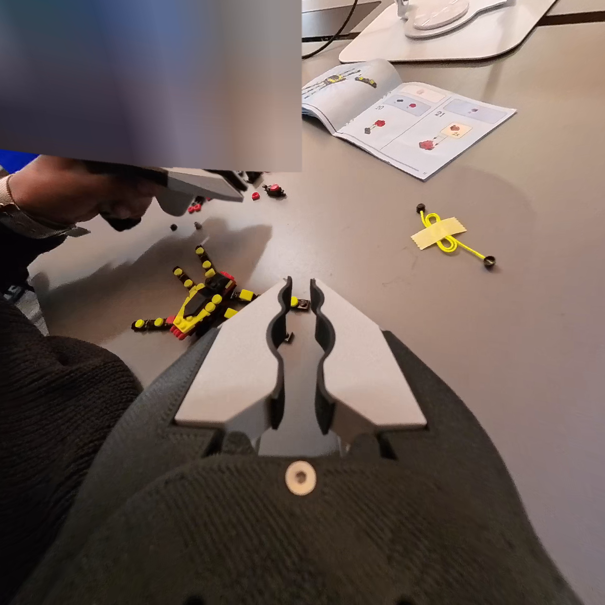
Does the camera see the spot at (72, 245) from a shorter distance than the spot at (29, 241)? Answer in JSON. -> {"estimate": false}
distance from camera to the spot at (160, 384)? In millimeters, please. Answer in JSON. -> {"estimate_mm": 73}
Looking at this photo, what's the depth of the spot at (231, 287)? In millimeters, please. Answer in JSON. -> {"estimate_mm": 215}
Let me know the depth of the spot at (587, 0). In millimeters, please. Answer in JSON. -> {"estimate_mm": 260}
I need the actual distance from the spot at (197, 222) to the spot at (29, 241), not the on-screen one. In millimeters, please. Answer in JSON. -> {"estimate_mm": 161}
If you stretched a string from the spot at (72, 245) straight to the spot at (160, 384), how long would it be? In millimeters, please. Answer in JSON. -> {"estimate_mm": 427}
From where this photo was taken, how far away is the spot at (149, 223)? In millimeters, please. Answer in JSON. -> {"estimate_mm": 328}
